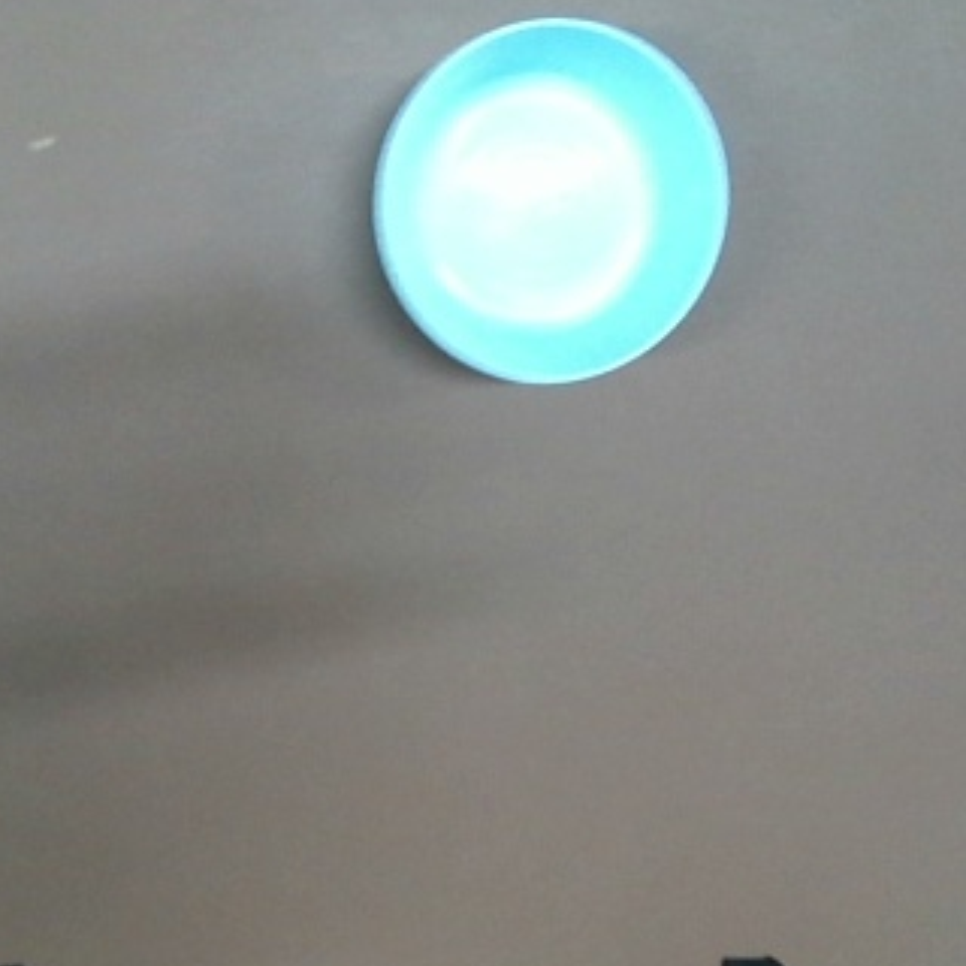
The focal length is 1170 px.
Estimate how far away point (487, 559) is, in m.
0.465
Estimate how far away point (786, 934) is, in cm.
52.2
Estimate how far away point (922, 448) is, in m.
0.468
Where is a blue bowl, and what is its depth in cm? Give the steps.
Location: (550, 191)
Opposite edges: (550, 19), (550, 381)
Apparent size = 381 - 19 = 362 px
Real size ≈ 12.1 cm
Distance = focal length * real size / apparent size = 1170 * 12.1 / 362 = 39.1 cm
